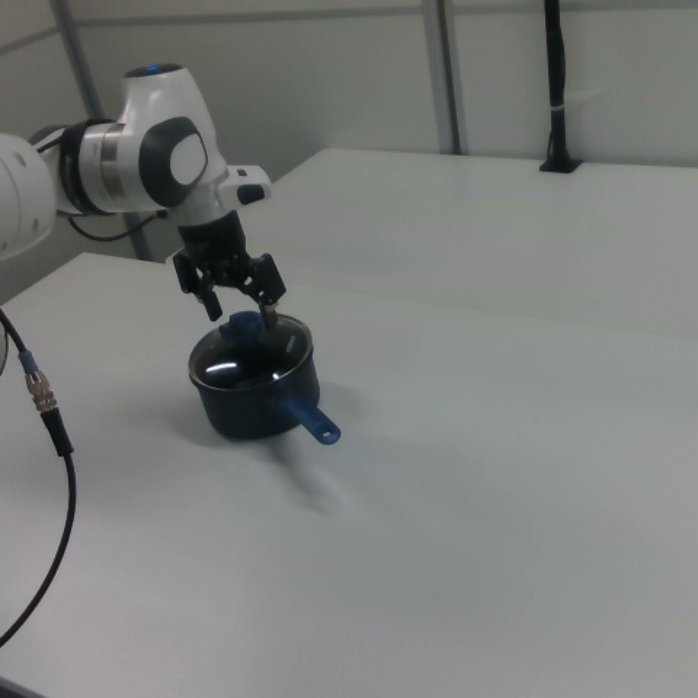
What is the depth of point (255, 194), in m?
1.078
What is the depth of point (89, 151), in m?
0.935
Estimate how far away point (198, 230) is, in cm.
107.6
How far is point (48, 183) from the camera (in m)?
0.752
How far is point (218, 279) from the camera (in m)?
1.149
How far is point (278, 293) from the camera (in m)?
1.136
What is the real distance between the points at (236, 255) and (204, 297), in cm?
11.1
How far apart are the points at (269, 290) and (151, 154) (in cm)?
24.9
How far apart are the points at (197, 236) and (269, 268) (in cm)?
9.8
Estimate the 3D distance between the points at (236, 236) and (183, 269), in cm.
11.0
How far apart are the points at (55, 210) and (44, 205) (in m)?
0.021
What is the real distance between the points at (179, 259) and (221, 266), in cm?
6.7
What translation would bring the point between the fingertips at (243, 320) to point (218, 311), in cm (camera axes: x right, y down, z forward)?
-3.8, -1.3, 1.8
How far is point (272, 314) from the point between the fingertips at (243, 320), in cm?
6.0
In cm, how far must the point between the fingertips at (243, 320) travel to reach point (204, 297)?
6.1
